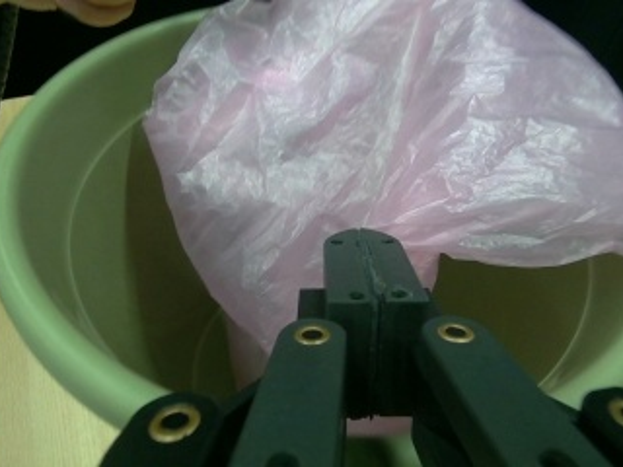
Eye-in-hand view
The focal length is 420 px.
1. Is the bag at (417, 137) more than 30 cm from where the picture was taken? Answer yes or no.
no
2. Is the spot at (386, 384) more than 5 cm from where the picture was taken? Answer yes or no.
yes
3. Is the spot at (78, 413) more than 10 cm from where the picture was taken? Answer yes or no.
yes
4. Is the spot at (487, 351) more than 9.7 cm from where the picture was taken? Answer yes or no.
no
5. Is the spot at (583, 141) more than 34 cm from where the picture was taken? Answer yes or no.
no
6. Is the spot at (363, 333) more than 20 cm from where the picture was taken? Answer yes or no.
no
